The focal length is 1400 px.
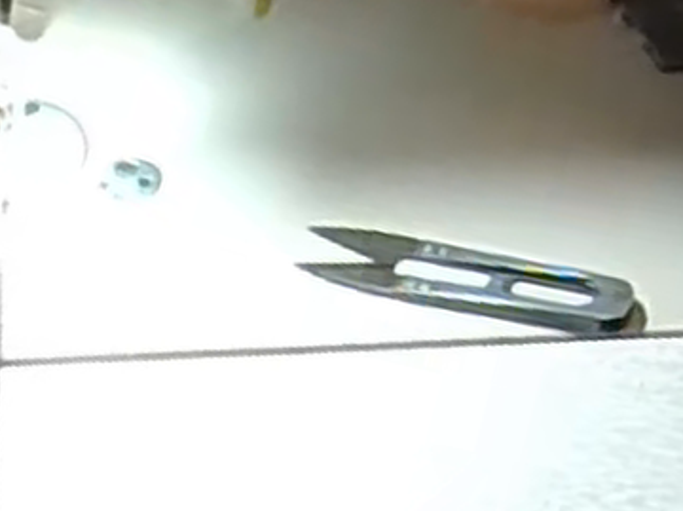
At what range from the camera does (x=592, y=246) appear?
1.380 feet

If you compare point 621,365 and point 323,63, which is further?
point 323,63

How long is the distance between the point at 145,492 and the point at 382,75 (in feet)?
0.569

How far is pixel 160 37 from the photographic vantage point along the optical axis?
1.645ft

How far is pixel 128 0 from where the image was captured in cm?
51.7

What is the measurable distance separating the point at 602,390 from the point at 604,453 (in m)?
0.021

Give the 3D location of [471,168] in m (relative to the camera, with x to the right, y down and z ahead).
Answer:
(0.041, -0.028, 0.446)

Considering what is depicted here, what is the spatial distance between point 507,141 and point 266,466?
14.0 centimetres

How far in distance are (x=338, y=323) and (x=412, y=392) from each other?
34 millimetres

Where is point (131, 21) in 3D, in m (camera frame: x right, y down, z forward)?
(-0.074, -0.082, 0.507)

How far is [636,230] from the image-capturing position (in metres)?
0.423

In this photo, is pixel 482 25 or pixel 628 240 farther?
pixel 482 25

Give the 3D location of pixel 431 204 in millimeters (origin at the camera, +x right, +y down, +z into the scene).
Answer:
(28, -16, 438)

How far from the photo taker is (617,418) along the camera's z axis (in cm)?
37.5

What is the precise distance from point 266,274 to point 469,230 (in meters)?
0.063

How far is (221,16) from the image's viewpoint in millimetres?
508

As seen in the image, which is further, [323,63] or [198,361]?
[323,63]

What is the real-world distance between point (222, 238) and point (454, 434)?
103 millimetres

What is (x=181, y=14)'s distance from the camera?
0.510m

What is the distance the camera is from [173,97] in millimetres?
482

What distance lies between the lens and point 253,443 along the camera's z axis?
38.3cm
